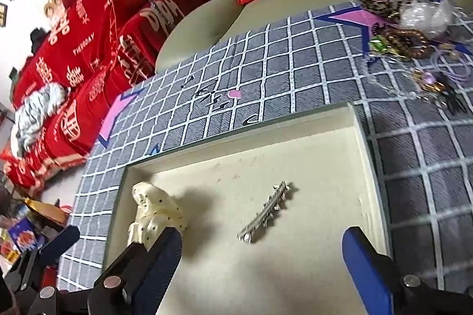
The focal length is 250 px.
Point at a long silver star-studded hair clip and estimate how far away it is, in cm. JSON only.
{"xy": [271, 206], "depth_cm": 21.4}
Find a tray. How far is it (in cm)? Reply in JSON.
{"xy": [275, 305], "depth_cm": 17.6}
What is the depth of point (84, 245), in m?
0.327
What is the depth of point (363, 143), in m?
0.187
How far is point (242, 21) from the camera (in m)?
0.719
